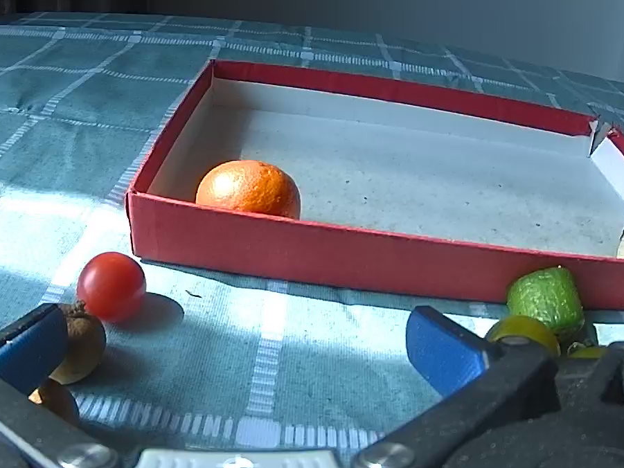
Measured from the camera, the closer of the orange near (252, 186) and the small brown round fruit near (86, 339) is the small brown round fruit.
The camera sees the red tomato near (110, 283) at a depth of 18.2 centimetres.
